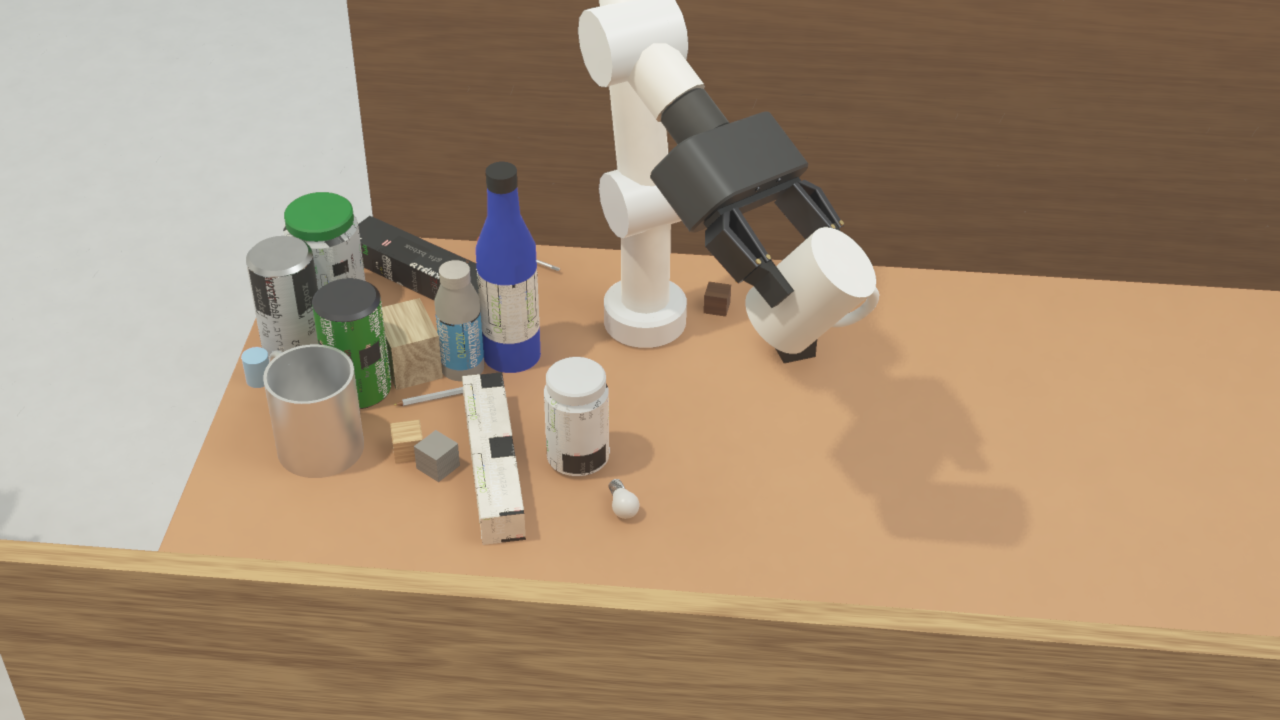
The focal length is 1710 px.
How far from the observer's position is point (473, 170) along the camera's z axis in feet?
7.563

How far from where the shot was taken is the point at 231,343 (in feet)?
10.334

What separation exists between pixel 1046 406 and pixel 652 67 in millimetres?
572

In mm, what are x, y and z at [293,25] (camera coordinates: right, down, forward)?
(-816, -788, 4022)

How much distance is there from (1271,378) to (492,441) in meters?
0.802

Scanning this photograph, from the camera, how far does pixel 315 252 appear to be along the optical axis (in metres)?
1.739

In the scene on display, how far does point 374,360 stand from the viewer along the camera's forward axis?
66.07 inches

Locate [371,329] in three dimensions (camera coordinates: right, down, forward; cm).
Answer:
(-26.0, -3.0, 165.3)

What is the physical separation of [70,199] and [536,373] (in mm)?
2061

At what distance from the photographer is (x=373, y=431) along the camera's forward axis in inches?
66.47

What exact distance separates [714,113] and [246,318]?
6.391 feet

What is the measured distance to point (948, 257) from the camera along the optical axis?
7.623ft

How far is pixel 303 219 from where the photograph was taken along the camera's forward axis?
1.740 metres

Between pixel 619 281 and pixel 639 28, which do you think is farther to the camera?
pixel 619 281

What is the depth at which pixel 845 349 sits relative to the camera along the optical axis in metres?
1.786

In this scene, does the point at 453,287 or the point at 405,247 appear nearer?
the point at 453,287

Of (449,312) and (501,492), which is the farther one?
(449,312)
